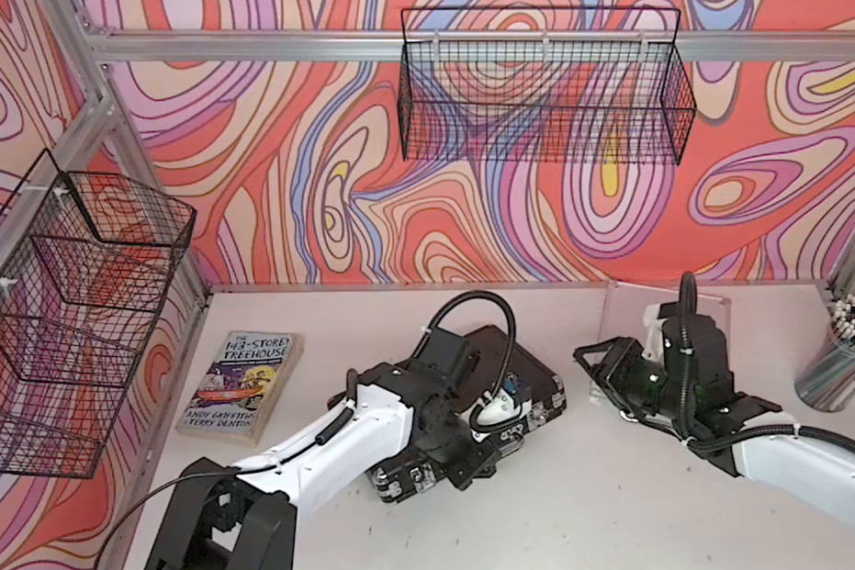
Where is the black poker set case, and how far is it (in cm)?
(515, 390), 80.8 cm
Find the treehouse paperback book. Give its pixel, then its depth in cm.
(245, 381), 105.4 cm
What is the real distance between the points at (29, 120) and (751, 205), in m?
1.054
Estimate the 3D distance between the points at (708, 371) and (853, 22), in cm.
57.4
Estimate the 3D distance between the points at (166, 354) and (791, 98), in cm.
108.8
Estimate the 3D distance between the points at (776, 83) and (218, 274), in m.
0.984
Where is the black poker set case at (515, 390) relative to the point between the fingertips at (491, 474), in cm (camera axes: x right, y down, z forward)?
2.9, -11.5, -8.2
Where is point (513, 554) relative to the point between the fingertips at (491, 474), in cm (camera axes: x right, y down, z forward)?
3.0, 11.3, 2.2
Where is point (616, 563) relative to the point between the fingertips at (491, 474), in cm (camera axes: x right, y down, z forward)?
16.8, 12.3, 1.6
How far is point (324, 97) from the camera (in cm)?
98.4
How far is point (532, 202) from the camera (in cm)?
113.2
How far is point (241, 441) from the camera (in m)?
0.990
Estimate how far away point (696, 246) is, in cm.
120.3
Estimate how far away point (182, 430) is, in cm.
101.7
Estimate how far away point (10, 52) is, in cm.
78.7
